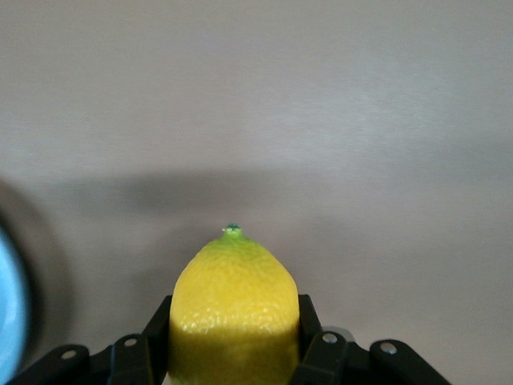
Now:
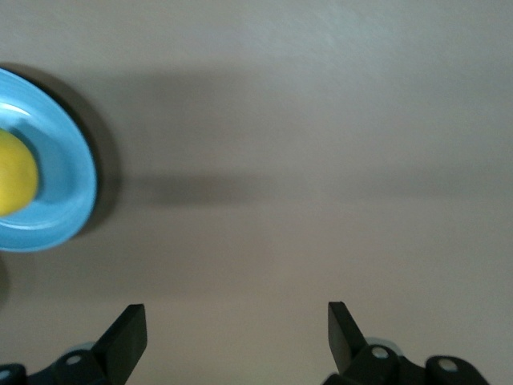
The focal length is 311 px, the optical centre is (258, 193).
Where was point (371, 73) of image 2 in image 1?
[427, 134]
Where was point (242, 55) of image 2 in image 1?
[240, 125]
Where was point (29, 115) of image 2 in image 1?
out of view
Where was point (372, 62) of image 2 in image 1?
[426, 120]
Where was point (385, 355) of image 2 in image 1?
on the gripper
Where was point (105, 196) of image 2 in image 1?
[45, 339]
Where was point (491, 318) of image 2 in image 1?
out of view
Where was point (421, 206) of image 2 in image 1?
out of view
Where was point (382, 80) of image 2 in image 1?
[445, 143]
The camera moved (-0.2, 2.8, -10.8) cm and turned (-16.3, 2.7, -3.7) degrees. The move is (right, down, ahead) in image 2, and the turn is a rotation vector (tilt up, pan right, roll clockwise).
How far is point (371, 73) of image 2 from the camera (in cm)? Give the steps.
Match in image 1: (427, 134)
Lens distortion: small
Without the rotation = (427, 134) rotated by (16.3, -2.7, 3.7) degrees = (430, 49)
Parallax in x = 430 − 371 = 59 px
Pixels from centre = 430 − 258 = 172 px
Depth = (focal length × move right − pixels from centre × move ahead) ÷ parallax = (311 × (-0.2) − 172 × (-10.8)) ÷ 59 = (-62.2 − (-1857.6)) ÷ 59 = 1795.4 ÷ 59 = 30.4 cm
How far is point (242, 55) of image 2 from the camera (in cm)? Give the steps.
Match in image 1: (240, 125)
Lens distortion: small
Without the rotation = (240, 125) rotated by (16.3, -2.7, 3.7) degrees = (230, 21)
Parallax in y = 21 − 55 = -34 px
Pixels from centre = 21 − 193 = -172 px
Depth = (focal length × move down − pixels from centre × move ahead) ÷ parallax = (311 × 2.8 − (-172) × (-10.8)) ÷ (-34) = (870.8 − 1857.6) ÷ (-34) = -986.8 ÷ (-34) = 29.0 cm
